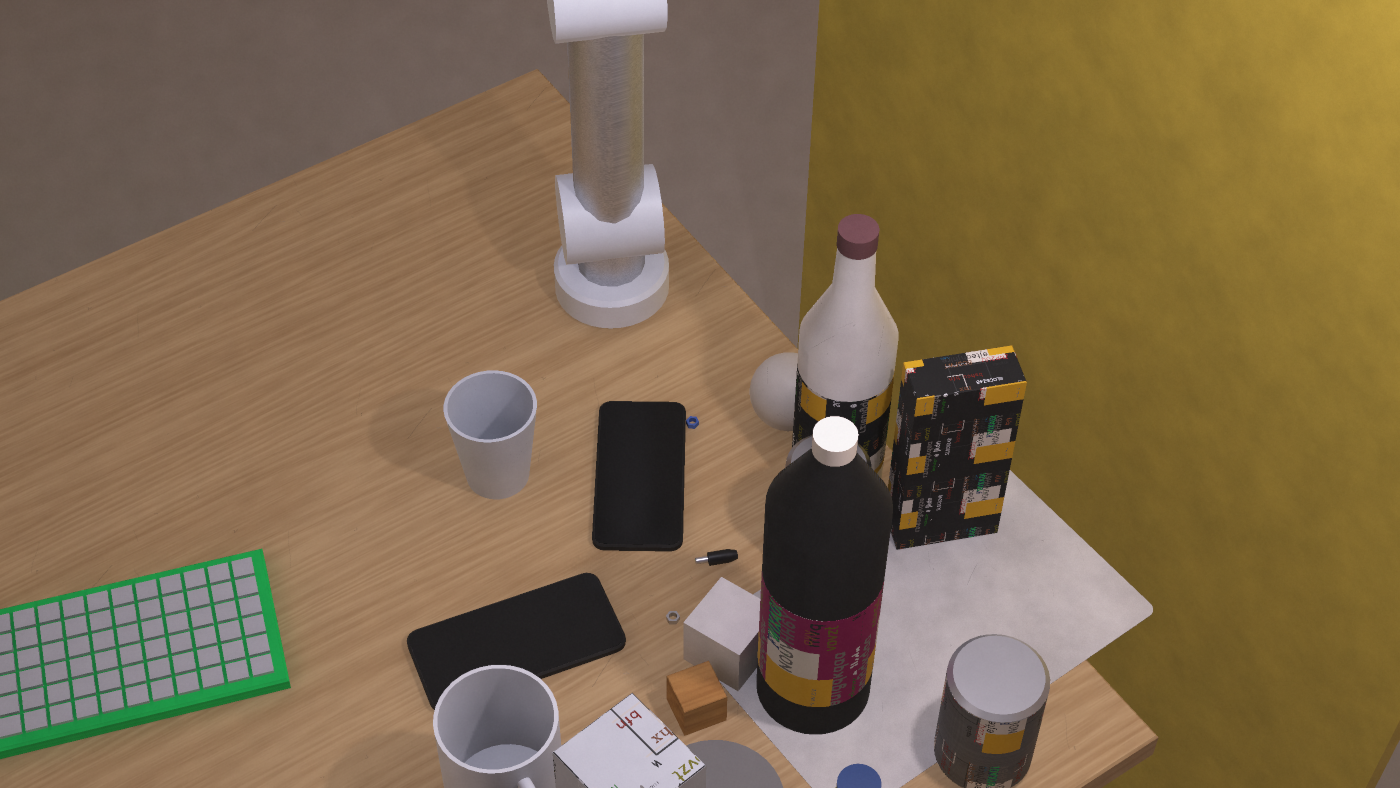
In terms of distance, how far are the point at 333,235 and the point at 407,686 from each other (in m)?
0.495

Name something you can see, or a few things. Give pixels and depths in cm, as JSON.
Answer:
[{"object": "phone", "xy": [639, 476], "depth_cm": 173.8}, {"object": "box", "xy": [954, 445], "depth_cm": 160.6}]

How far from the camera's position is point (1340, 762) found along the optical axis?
6.760ft

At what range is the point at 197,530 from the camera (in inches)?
67.31

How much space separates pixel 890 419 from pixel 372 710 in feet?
3.641

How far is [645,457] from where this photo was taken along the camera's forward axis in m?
1.750

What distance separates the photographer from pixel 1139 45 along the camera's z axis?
1834 mm

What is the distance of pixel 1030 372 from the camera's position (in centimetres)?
224.0

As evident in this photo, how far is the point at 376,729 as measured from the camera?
1592 mm

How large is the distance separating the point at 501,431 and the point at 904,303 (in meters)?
0.792

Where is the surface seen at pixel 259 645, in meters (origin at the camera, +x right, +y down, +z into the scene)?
(-0.341, 0.195, 1.619)

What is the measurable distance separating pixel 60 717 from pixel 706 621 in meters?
0.492

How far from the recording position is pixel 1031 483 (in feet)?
7.694

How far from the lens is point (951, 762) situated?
154.4 cm

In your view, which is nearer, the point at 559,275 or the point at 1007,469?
the point at 1007,469

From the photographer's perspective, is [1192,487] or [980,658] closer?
[980,658]

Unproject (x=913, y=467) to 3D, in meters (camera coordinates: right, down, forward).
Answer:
(0.165, 0.057, 1.617)

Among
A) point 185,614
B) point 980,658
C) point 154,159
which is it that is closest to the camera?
point 980,658
